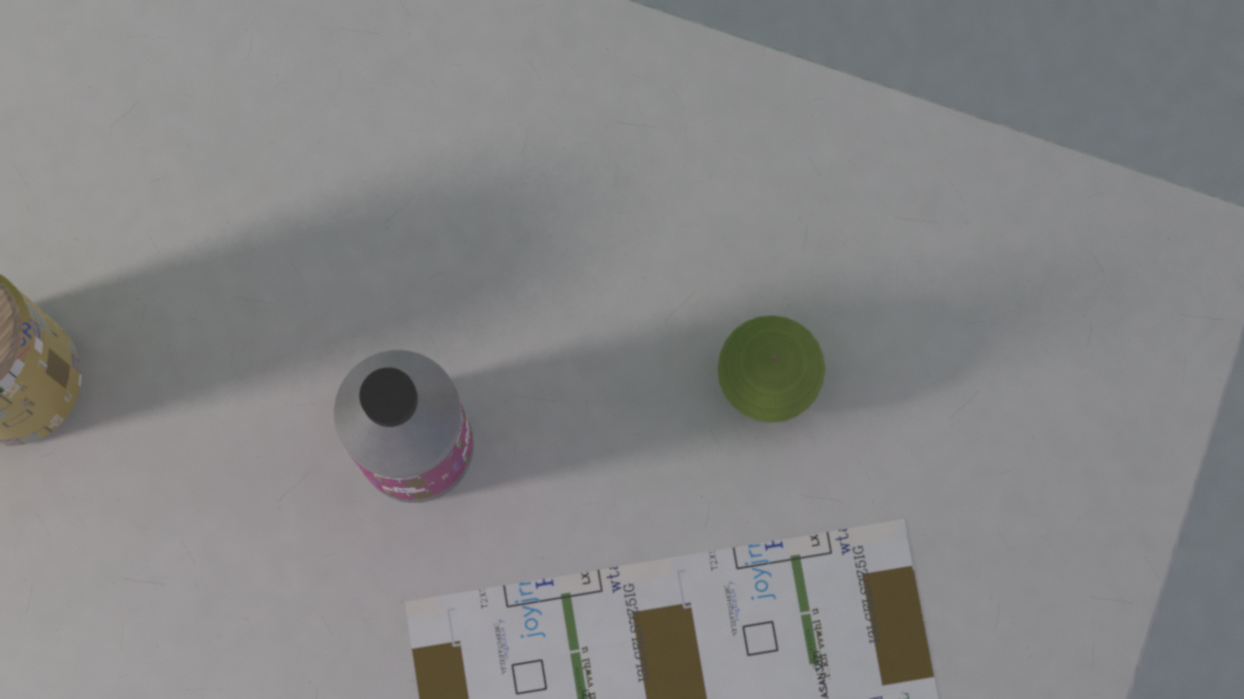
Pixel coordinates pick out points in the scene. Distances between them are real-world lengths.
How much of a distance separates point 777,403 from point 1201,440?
0.258 metres

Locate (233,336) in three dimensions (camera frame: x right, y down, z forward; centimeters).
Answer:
(-23.2, -0.8, 151.2)

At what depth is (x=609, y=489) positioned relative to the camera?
4.898 ft

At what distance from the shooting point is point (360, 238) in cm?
152.3

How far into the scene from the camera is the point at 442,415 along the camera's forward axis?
1.370m

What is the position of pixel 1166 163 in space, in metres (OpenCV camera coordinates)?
(0.467, -0.159, 2.170)

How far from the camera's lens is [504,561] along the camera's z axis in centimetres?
148.5

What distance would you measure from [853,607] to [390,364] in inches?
12.45

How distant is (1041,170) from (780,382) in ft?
0.727

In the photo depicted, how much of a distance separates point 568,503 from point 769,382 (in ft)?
0.469

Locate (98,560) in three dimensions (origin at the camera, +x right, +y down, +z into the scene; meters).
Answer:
(-0.307, 0.124, 1.487)

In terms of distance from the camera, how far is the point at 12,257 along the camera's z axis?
1523 millimetres

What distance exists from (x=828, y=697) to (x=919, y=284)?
252mm

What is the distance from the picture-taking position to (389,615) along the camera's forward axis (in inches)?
58.25

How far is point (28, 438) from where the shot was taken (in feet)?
4.863

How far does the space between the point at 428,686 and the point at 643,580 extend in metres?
0.140

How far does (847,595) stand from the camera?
4.854 feet

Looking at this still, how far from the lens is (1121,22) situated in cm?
219.5
